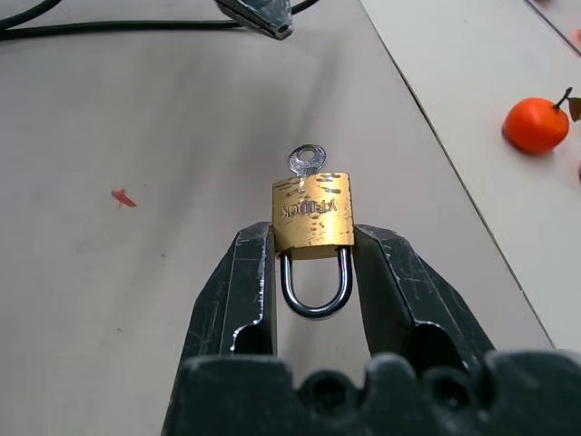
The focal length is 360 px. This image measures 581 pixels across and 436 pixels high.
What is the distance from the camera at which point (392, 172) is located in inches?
8.70

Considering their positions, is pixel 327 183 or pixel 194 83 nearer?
pixel 327 183

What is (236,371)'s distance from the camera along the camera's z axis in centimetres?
5.4

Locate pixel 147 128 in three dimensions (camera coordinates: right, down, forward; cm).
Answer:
(-8.1, -5.2, 21.2)

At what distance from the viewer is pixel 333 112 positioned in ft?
0.778

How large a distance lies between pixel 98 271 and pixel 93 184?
4.9 centimetres

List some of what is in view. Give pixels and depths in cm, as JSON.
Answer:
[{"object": "key", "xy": [309, 160], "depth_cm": 12.0}, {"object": "brass padlock", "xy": [312, 210], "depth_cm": 9.9}]

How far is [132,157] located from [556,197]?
10.44 inches

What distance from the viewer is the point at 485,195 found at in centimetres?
22.3

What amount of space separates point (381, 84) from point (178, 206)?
0.551 feet

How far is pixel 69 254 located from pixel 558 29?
1.426ft

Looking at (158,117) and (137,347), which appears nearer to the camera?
(137,347)

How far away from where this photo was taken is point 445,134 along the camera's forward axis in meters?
0.243

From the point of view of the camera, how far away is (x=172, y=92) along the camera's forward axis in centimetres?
22.7

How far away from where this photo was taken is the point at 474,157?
237 millimetres

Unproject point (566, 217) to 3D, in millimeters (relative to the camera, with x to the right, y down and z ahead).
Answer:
(179, 1, 226)

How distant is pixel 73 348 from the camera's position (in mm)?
151

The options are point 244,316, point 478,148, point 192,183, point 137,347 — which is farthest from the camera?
point 478,148
